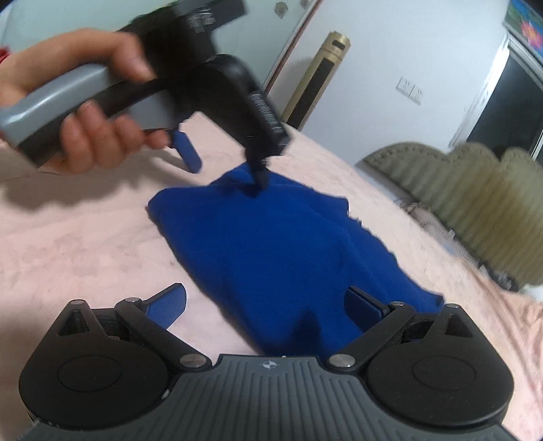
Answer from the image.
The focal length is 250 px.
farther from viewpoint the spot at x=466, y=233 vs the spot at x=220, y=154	The spot at x=466, y=233.
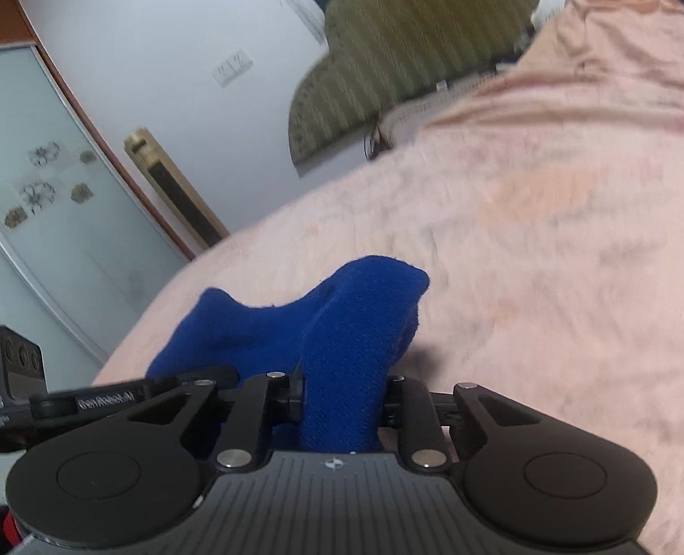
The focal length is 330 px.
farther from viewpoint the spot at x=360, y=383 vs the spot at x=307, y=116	The spot at x=307, y=116.
